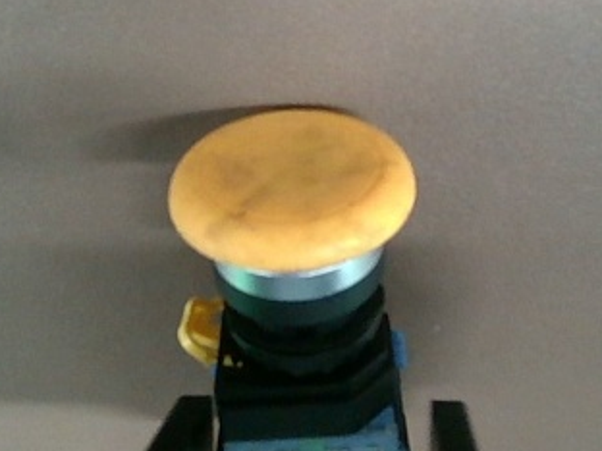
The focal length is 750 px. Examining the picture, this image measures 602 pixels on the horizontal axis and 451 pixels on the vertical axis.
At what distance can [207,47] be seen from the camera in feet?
0.408

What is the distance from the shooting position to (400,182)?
0.112 metres

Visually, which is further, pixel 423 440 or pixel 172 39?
pixel 423 440

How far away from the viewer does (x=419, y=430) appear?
0.589 feet

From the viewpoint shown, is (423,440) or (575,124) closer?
(575,124)

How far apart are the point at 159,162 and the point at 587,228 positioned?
0.274ft

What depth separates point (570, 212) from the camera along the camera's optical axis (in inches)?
5.62

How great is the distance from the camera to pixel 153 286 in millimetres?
154

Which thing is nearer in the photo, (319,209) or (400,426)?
(319,209)

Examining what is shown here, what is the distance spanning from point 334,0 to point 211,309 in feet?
0.203

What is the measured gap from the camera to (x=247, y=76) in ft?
0.418

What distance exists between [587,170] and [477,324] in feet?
0.139

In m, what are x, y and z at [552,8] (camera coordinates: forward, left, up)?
(0.119, -0.042, 0.036)

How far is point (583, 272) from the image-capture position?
5.95 inches

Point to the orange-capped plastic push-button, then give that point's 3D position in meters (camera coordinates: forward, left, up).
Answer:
[294,187], at (0.110, 0.001, 0.006)

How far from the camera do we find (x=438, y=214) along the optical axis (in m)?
0.143

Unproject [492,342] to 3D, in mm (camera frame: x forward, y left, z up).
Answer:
(163, -42, -26)

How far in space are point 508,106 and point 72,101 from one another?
2.98 inches
